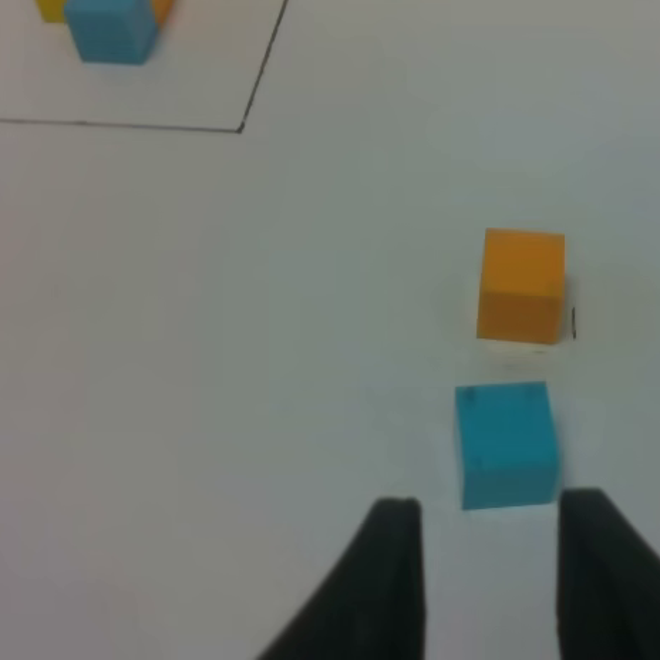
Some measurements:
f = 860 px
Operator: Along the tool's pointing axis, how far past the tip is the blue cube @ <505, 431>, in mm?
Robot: around 214 mm
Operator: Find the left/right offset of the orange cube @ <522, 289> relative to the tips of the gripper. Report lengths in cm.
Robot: 3.8 cm right
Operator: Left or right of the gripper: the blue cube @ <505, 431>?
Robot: right
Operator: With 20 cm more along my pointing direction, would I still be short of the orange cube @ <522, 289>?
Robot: yes
